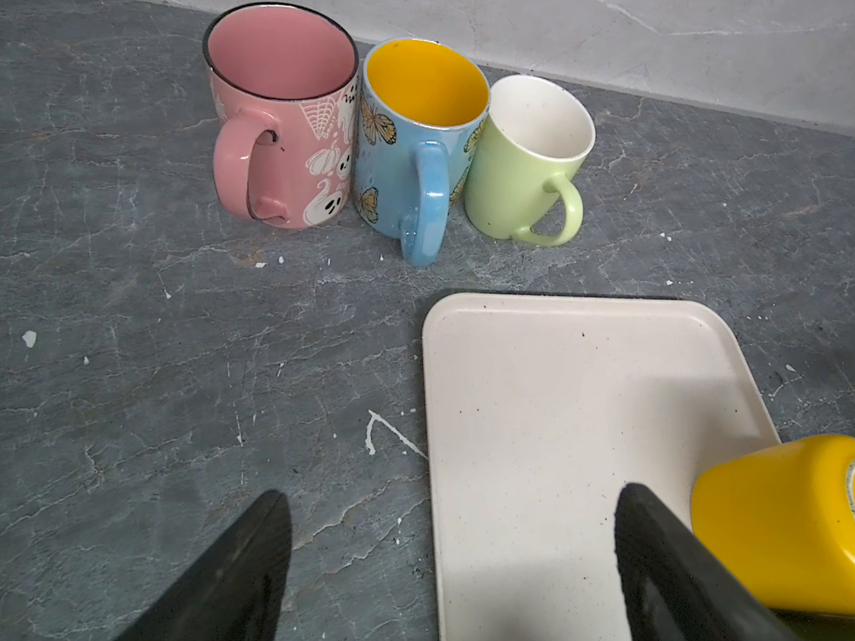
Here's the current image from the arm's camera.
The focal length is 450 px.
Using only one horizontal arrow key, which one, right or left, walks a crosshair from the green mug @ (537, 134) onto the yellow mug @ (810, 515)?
right

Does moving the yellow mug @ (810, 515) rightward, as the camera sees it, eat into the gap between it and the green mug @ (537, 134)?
no

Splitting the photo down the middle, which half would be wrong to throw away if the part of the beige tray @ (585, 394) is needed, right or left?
right

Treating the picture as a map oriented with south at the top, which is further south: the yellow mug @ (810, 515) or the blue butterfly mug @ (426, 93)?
the blue butterfly mug

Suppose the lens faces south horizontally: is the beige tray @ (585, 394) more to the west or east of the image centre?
west

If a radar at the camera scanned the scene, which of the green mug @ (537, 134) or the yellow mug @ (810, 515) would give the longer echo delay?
the green mug

